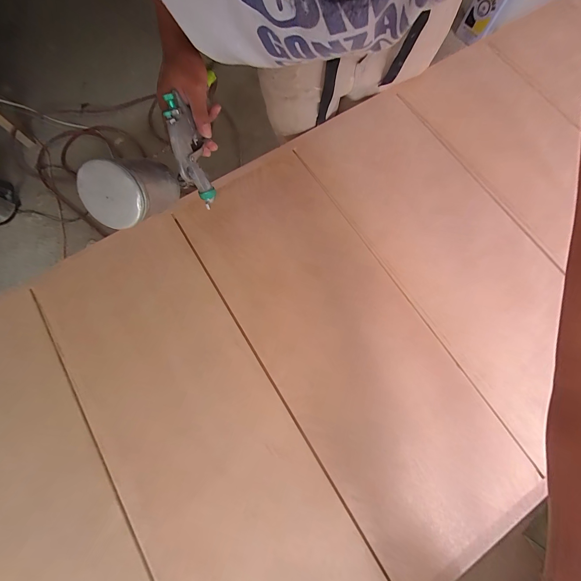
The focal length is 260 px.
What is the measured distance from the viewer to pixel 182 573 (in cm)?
38.6

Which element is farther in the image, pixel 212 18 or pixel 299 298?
pixel 299 298

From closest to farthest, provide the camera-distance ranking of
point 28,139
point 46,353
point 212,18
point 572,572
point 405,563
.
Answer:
point 572,572 → point 212,18 → point 405,563 → point 46,353 → point 28,139

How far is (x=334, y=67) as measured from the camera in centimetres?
49.4

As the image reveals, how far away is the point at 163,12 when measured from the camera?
335mm

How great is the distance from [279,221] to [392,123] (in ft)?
1.18

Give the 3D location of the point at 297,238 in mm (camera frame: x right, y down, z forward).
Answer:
(14, -103, 517)

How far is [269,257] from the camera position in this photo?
51.7 cm

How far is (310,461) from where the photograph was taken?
425mm

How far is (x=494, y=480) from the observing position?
42.1cm

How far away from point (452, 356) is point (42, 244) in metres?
1.64

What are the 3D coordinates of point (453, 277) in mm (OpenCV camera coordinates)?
(325, -26, 518)

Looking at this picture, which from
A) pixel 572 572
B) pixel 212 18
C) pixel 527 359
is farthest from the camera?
pixel 527 359

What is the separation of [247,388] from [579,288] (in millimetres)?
428

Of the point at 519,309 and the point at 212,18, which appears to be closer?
the point at 212,18

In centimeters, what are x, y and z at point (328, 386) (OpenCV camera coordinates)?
(6.6, 16.5, 44.7)

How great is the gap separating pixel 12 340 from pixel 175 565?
20.12 inches

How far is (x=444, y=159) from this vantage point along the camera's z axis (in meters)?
0.58

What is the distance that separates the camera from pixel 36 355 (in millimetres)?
542

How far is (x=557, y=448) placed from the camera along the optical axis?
21.8 cm

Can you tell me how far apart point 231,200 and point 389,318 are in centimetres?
39.6

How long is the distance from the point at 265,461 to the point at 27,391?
1.672 ft

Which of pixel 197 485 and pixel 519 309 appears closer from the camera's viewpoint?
pixel 197 485
